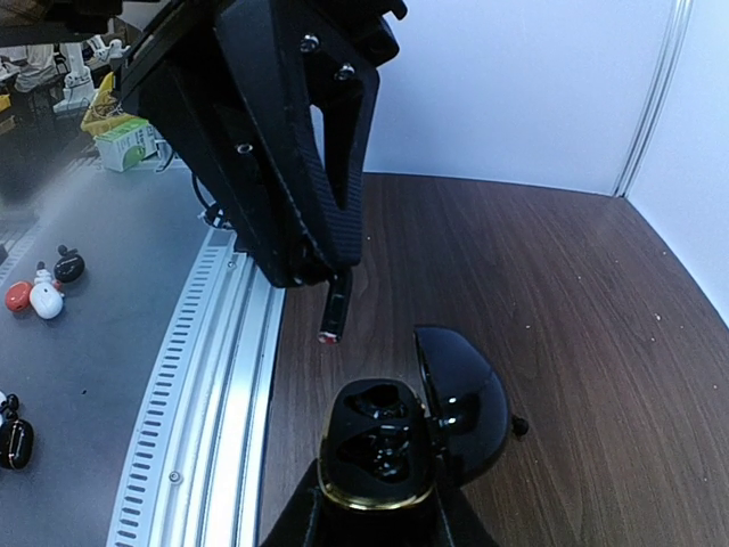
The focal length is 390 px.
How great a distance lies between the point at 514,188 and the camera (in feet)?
2.300

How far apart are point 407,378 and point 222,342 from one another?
0.639 feet

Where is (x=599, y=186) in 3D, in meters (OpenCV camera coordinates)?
(0.538, -0.199, 0.783)

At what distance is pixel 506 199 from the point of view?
2.173 feet

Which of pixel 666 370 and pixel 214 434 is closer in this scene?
pixel 214 434

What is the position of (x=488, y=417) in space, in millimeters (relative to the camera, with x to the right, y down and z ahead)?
(26, 32, 78)

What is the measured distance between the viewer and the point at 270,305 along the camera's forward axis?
0.430 metres

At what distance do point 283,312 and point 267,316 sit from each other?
19 millimetres

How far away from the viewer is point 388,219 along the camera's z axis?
1.904 ft

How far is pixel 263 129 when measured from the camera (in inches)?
3.48

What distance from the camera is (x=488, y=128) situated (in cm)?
69.3

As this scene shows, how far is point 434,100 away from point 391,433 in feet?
2.242

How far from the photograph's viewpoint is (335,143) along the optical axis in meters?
0.118

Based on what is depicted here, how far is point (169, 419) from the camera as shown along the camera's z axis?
12.16 inches

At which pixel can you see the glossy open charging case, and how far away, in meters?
[382,450], 0.074 meters

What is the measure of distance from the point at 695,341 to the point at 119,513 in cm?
72.9

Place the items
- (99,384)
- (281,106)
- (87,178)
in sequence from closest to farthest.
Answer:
(281,106), (99,384), (87,178)

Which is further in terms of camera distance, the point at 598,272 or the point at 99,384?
the point at 598,272
